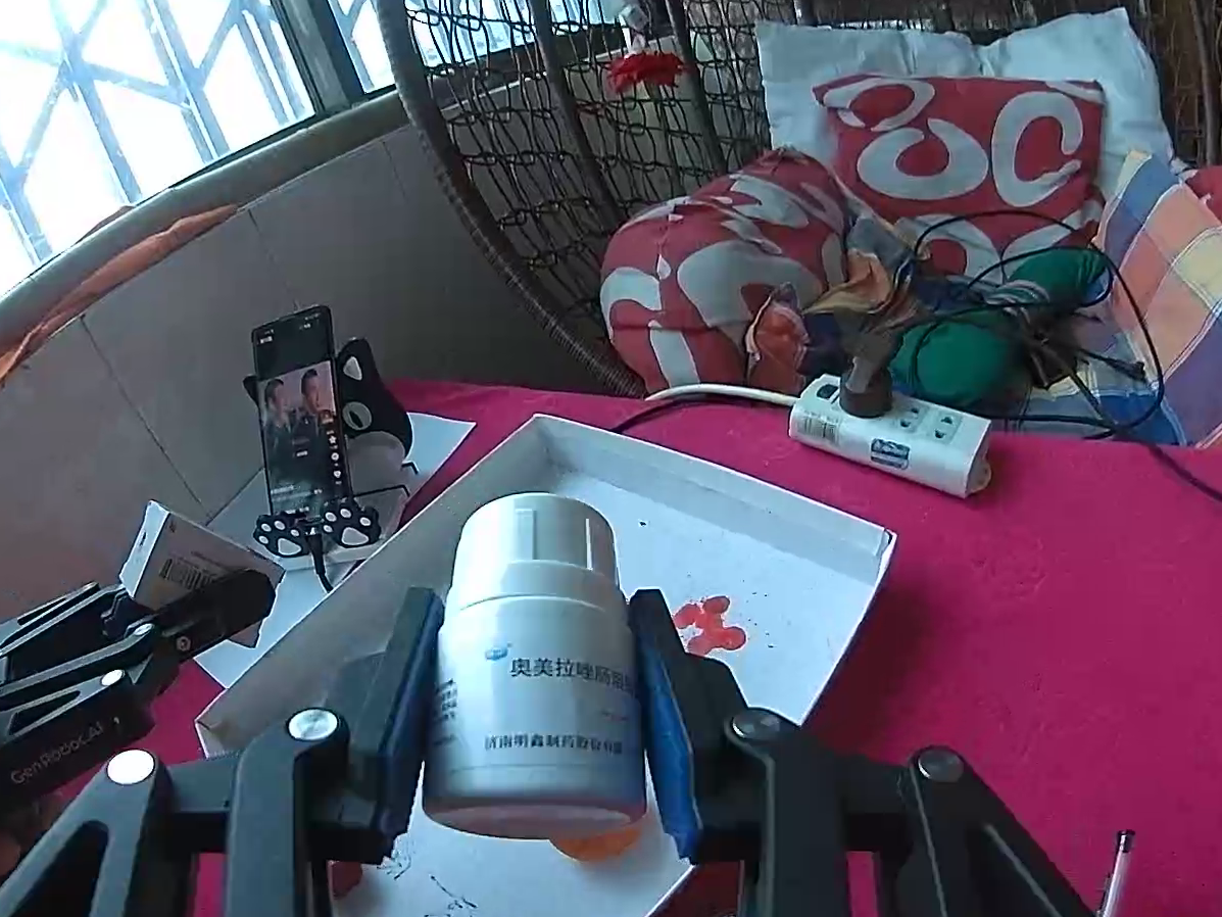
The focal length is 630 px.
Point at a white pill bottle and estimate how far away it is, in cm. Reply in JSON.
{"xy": [537, 721], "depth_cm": 8.4}
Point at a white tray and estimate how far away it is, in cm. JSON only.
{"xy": [463, 910], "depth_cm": 22.0}
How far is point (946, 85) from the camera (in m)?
0.547
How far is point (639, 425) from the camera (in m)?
0.461
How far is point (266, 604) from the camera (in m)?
0.200
